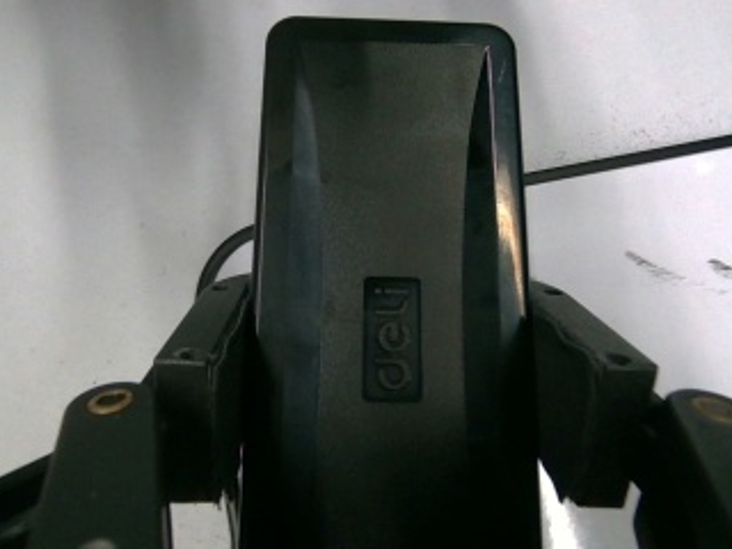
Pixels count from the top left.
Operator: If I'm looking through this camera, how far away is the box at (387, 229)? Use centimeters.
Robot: 8.1 centimeters.
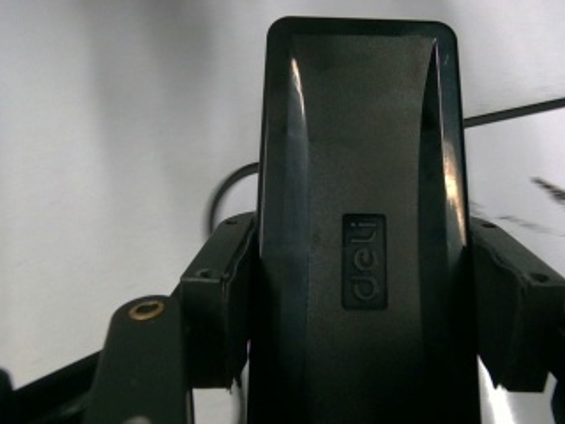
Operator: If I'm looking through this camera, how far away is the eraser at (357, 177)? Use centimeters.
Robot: 8.0 centimeters.
